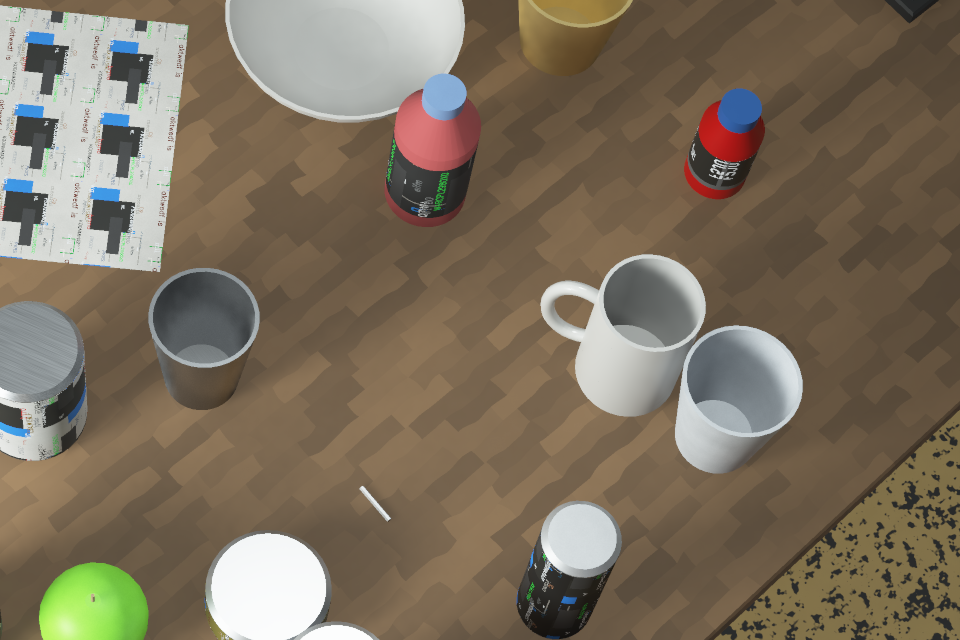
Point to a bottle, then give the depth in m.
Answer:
[432,153], 1.820 m

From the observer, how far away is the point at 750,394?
1.853 m

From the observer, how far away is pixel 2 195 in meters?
1.884

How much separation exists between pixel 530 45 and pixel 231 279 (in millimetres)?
334

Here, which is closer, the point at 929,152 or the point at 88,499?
the point at 88,499

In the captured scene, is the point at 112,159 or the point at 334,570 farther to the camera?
the point at 112,159

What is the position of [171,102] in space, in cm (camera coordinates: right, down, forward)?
(-23.0, -16.2, 193.4)

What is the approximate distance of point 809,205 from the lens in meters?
1.959

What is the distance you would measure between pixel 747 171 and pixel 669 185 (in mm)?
62

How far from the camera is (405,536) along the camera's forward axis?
1.807 metres

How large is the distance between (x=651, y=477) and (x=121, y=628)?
0.398 meters

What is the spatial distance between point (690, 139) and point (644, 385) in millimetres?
244

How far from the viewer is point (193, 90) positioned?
194.0cm

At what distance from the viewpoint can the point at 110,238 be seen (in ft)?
6.166

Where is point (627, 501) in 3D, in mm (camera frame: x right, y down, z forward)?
(105, 129, 1838)

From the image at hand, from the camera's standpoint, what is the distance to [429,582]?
1794 mm

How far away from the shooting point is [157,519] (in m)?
1.791

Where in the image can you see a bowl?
[345, 51]

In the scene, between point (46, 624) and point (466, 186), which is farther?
point (466, 186)
